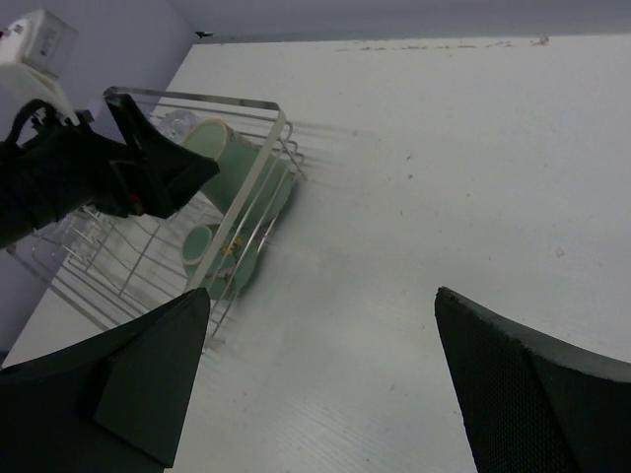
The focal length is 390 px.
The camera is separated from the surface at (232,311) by 48 cm.
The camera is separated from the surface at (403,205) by 43 cm.
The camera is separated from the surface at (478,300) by 36 cm.
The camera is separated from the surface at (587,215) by 35 cm.
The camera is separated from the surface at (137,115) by 29 cm.
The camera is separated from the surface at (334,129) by 52 cm.
